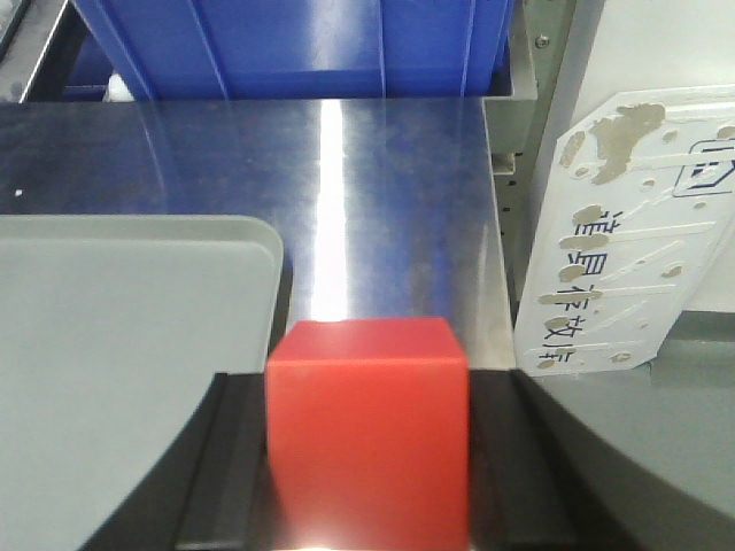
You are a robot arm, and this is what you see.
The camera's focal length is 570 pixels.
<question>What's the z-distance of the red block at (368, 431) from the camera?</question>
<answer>Depth: 9.3 centimetres.</answer>
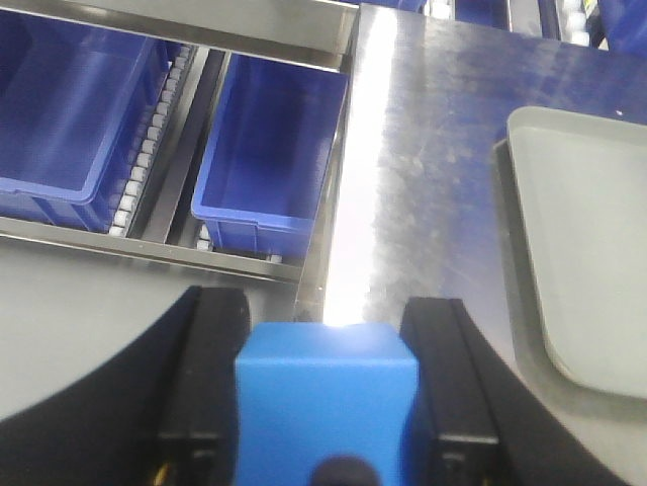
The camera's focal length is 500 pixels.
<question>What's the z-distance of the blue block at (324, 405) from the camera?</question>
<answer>Depth: 8.6 centimetres.</answer>
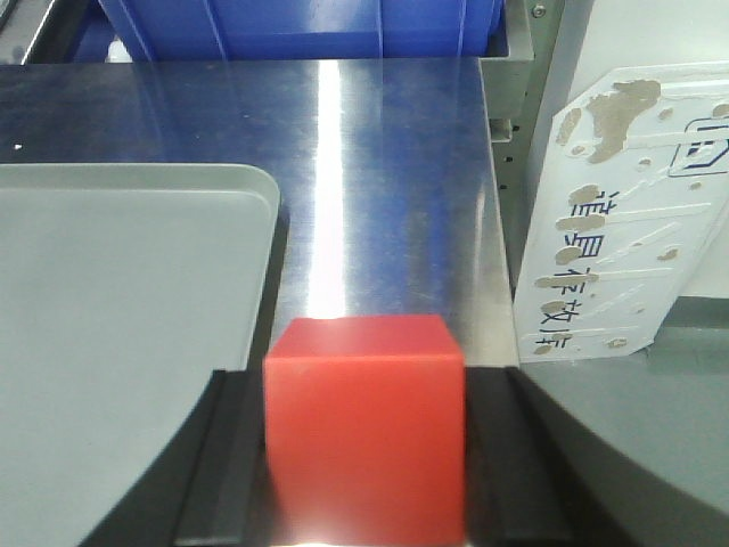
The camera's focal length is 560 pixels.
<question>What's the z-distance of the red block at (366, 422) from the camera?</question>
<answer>Depth: 9.3 centimetres.</answer>
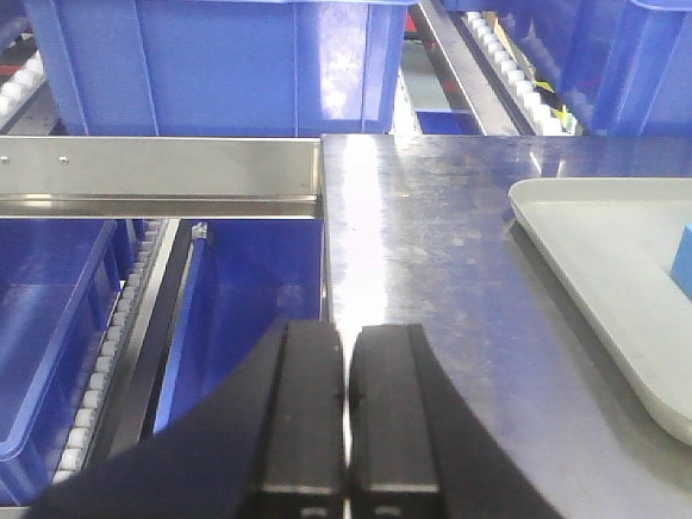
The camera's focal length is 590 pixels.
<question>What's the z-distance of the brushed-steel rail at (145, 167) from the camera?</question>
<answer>Depth: 57.7 centimetres.</answer>
